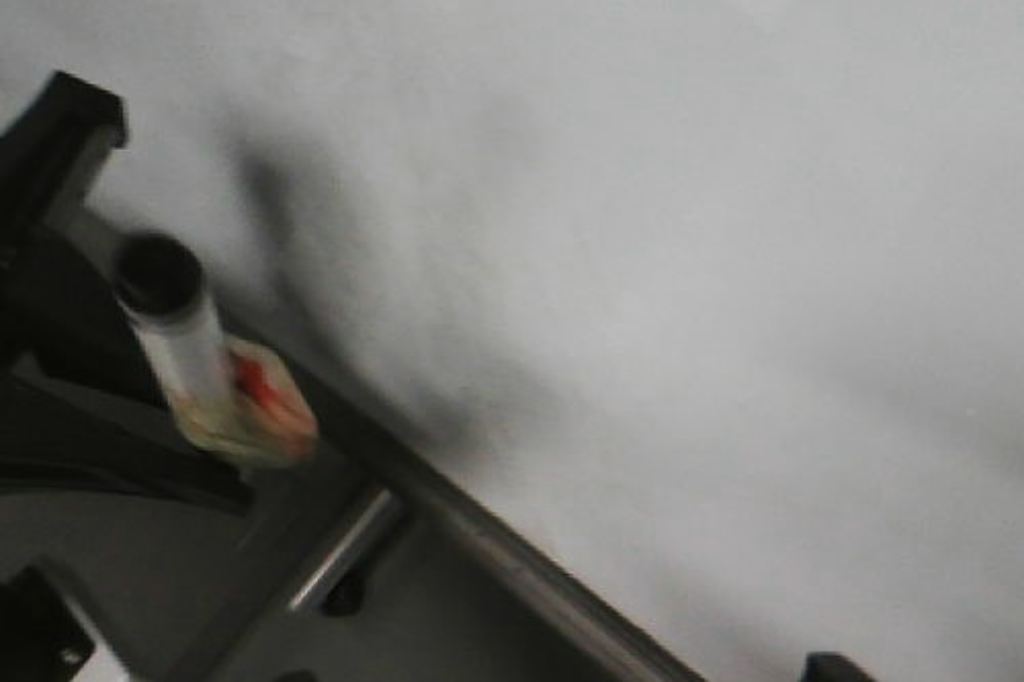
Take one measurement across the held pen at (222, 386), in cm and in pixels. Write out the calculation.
Physical span ≈ 6.5 cm
Edges: (115, 254), (287, 466)
Span in the image = √((287 - 115)² + (466 - 254)²) = 273 px
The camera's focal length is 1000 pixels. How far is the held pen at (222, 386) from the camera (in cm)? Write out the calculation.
Depth = focal length × physical span / span in the image = 1000 × 6.5 / 273 = 23.8 cm
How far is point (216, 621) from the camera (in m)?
1.420
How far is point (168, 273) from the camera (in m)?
0.242
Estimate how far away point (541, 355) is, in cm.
26.7
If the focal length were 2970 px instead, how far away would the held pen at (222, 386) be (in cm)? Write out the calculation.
Depth = focal length × physical span / span in the image = 2970 × 6.5 / 273 = 70.7 cm
